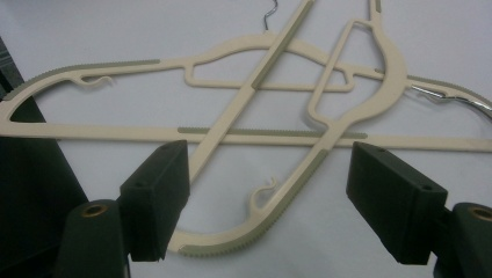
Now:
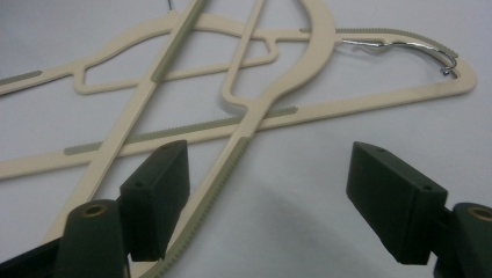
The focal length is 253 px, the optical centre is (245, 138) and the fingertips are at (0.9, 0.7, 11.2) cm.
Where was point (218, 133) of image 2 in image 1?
[302, 142]
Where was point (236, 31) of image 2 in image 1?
[321, 60]
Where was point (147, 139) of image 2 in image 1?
[245, 134]
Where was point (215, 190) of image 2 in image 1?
[297, 188]
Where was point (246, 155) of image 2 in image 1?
[324, 164]
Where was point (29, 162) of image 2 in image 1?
[150, 132]
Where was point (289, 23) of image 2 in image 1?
[365, 62]
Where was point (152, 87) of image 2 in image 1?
[252, 92]
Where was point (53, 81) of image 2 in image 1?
[168, 70]
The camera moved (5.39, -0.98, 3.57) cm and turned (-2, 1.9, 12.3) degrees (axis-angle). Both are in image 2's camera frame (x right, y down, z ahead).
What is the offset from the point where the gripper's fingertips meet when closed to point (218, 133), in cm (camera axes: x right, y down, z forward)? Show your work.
Match in image 1: (302, 142)
Lens distortion: small
With the camera's turn undone = (302, 142) rotated by (2, -1.9, -12.3) degrees = (292, 122)
Disparity in x = 292 - 218 = 74 px
Pixels from centre = 292 - 245 = 47 px
Depth = (focal length * move right - pixels from centre * move ahead) / disparity = (253 * 5.39 - 47 * 3.57) / 74 = (1363.67 - 167.79) / 74 = 1195.88 / 74 = 16.2 cm
Right of the camera = (x - centre x) * depth / focal length = (218 - 245) * 16.2 / 253 = -1.7 cm
Down from the camera = (y - centre y) * depth / focal length = (133 - 138) * 16.2 / 253 = -0.3 cm
From the fingertips = (right, down, depth) - fingertips = (-1.7, -0.3, 16.2) - (0.9, 0.7, 11.2) = (-2.6, -1.0, 5.0) cm
Between the fingers? no
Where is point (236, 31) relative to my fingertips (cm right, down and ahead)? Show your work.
Match in image 1: (321, 60)
Lens distortion: small
With the camera's turn undone = (321, 60) rotated by (2, -1.9, -12.3) degrees = (294, 37)
Disparity in x = 294 - 236 = 58 px
Pixels from centre = 294 - 245 = 49 px
Depth = (focal length * move right - pixels from centre * move ahead) / disparity = (253 * 5.39 - 49 * 3.57) / 58 = (1363.67 - 174.93) / 58 = 1188.74 / 58 = 20.5 cm
Right of the camera = (x - centre x) * depth / focal length = (236 - 245) * 20.5 / 253 = -0.7 cm
Down from the camera = (y - centre y) * depth / focal length = (31 - 138) * 20.5 / 253 = -8.7 cm
From the fingertips = (right, down, depth) - fingertips = (-0.7, -8.7, 20.5) - (0.9, 0.7, 11.2) = (-1.6, -9.4, 9.3) cm
Between the fingers? no
